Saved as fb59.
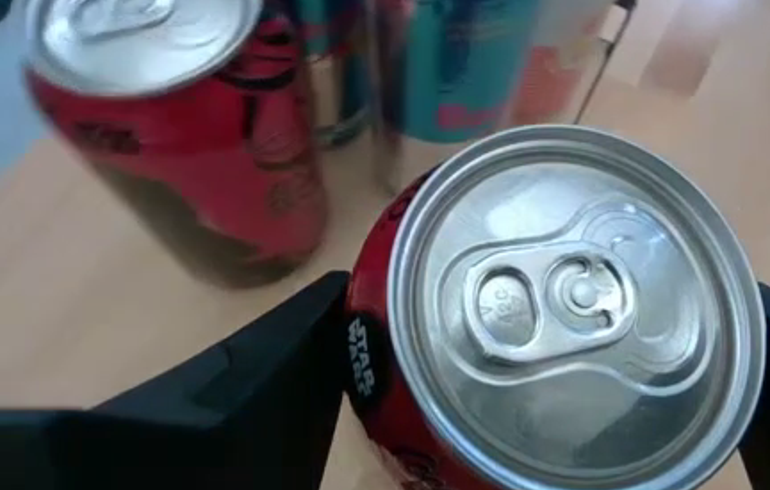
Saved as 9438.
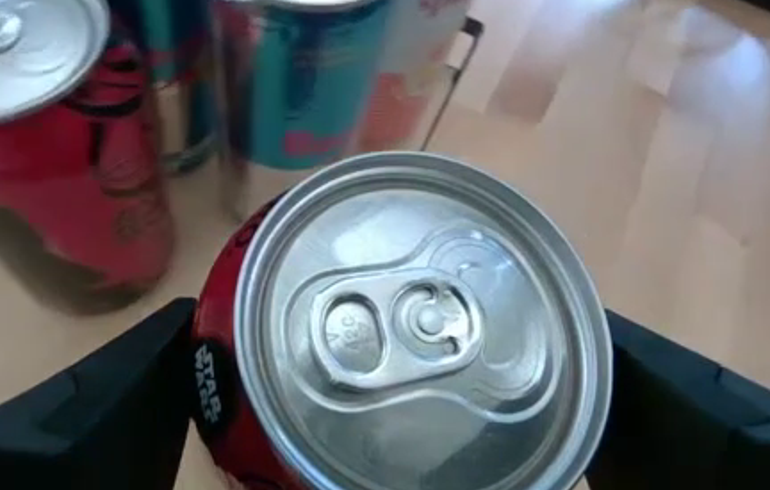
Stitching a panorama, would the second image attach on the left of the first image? No
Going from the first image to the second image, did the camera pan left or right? Right
